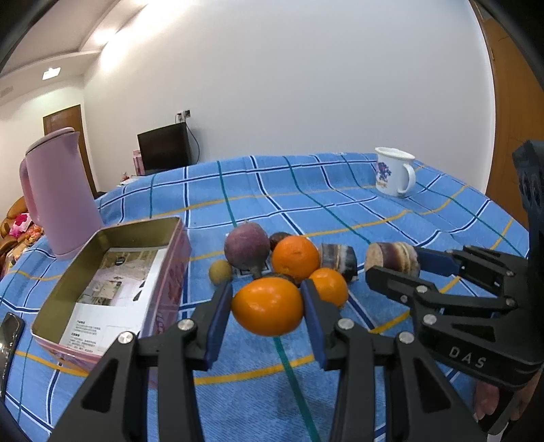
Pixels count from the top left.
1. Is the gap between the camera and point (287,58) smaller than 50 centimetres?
No.
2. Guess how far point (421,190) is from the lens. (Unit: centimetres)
Looks like 40.3 centimetres.
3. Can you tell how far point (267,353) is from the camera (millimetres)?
Looks like 142 millimetres.
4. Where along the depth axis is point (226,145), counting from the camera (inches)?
That's 63.8 inches.
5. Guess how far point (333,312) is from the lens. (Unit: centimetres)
The depth is 8.6 centimetres.
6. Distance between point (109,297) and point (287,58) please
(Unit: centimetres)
I'd say 160.3 centimetres.
